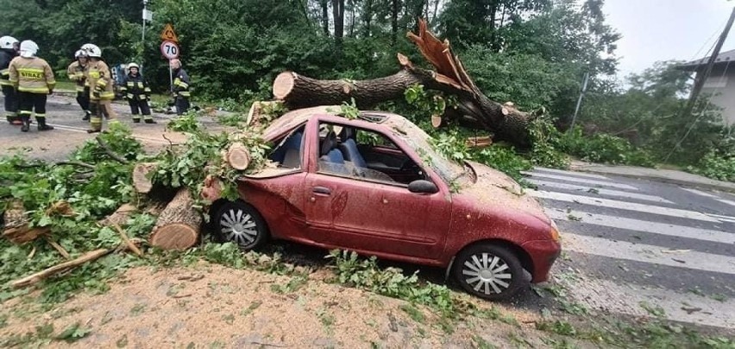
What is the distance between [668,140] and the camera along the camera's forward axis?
494 inches

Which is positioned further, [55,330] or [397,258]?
[397,258]

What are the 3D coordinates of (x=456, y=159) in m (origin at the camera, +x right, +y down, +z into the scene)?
(1.02, -0.17, 4.23)

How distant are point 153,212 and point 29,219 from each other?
1.00m

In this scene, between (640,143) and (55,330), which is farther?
(640,143)

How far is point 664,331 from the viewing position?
328cm

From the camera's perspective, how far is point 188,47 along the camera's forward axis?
17.2 m

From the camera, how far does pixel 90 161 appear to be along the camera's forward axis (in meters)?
4.90

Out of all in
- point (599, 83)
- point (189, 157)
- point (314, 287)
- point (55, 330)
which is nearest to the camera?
point (55, 330)

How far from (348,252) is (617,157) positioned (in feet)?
36.4

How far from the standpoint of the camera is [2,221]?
11.2 ft

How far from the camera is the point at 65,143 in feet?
23.0

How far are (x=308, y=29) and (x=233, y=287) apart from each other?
16.8 meters

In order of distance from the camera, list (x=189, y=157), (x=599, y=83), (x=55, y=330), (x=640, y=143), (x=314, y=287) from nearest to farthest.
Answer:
1. (x=55, y=330)
2. (x=314, y=287)
3. (x=189, y=157)
4. (x=640, y=143)
5. (x=599, y=83)

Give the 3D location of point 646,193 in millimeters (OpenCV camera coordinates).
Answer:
(6075, 422, 8070)

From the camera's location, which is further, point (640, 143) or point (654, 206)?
point (640, 143)

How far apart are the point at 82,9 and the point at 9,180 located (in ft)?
74.1

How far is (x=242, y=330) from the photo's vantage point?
252 centimetres

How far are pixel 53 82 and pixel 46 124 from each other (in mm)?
996

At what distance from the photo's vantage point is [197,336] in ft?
7.97

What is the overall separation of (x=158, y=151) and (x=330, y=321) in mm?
5388

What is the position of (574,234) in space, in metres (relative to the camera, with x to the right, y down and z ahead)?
(2.93, 0.85, 5.25)

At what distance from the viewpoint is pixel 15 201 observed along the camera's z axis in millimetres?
3412
